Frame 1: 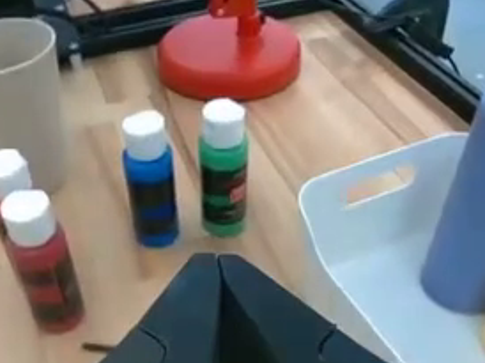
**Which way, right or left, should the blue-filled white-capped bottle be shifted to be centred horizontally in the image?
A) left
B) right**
B)

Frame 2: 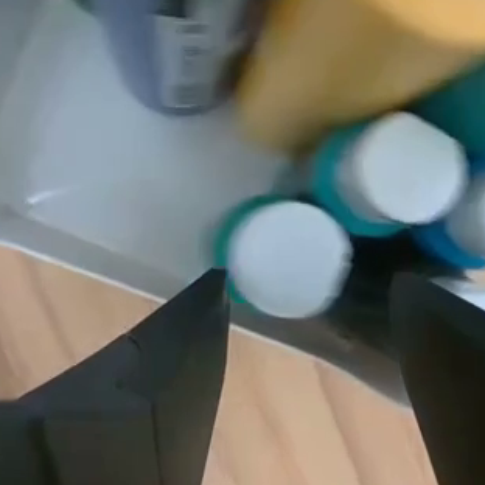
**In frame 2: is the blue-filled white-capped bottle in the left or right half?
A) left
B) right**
B)

